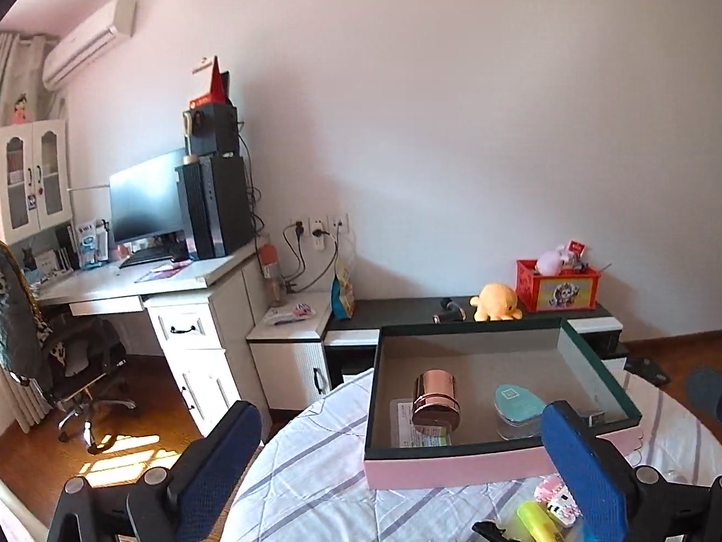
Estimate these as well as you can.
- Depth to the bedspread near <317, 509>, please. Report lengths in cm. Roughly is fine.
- About 26 centimetres from the camera.
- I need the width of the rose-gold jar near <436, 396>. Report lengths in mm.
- About 42 millimetres, judging by the image.
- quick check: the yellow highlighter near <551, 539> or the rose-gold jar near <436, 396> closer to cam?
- The yellow highlighter is closer.
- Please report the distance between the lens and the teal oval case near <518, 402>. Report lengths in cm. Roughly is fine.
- Looks like 33 centimetres.
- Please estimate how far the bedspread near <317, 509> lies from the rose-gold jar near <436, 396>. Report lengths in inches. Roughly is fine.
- Roughly 6 inches in a straight line.
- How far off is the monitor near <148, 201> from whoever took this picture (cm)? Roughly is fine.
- The depth is 115 centimetres.
